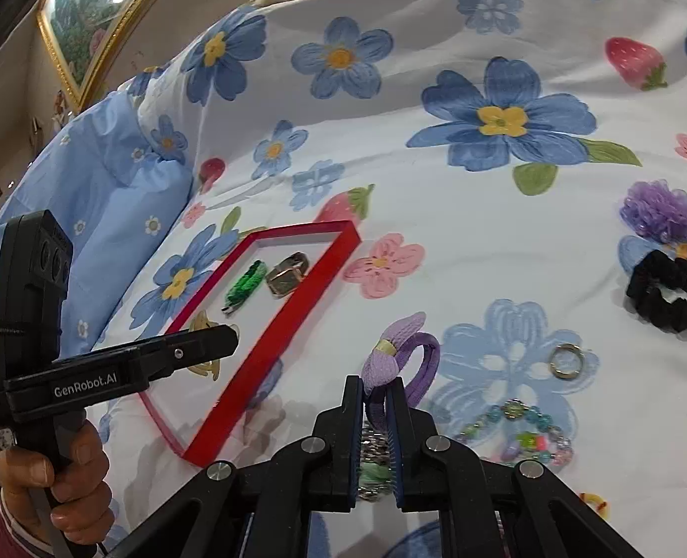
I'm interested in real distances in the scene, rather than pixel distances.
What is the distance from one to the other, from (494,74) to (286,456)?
0.54 metres

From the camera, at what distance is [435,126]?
0.42 m

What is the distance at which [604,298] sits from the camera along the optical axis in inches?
6.17

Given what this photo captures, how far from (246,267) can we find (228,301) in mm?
75

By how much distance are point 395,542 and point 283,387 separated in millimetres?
150

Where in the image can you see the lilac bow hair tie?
(404, 357)

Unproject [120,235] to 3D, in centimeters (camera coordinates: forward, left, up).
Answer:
(62.5, 56.9, 12.2)

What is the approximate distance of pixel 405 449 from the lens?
0.228 feet

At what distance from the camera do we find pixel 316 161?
0.52m

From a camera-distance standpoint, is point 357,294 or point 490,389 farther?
point 357,294

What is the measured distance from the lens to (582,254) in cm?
18.9

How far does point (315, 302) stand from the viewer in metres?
0.29

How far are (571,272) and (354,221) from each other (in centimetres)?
25.3

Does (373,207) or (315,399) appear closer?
(315,399)

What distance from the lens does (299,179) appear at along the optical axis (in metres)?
0.52

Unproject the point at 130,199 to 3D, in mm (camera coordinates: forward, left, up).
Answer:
(673, 584, 228)

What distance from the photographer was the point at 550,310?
175 millimetres

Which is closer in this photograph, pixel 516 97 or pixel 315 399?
pixel 315 399
